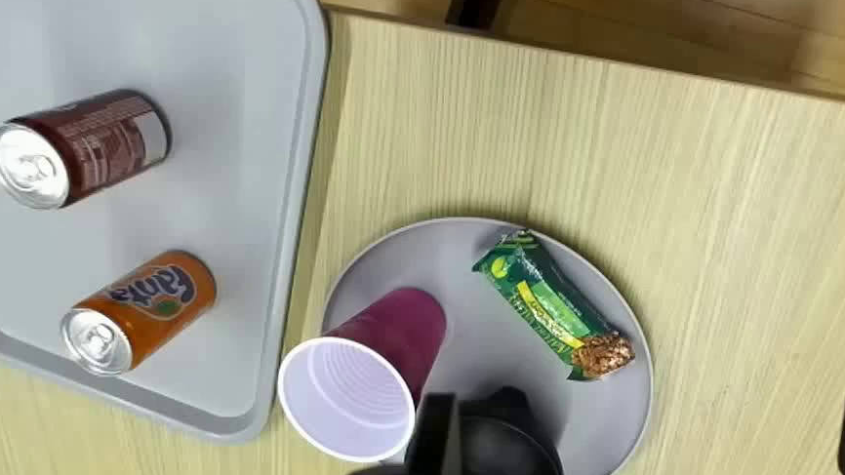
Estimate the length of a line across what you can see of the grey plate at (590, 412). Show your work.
Physical size ≈ 24.6 cm
Opposite edges: (377, 241), (646, 427)
Size in pixels = sqrt((646 - 377)^2 + (427 - 241)^2) = 327 px
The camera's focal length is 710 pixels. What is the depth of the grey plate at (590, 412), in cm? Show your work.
Distance = focal length * physical size / size in pixels = 710 * 24.6 / 327 = 53.4 cm
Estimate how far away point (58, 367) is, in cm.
64.2
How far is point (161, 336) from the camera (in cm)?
51.6
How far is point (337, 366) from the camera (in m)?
0.48
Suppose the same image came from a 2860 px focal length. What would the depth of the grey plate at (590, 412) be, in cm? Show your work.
Distance = focal length * physical size / size in pixels = 2860 * 24.6 / 327 = 215.2 cm
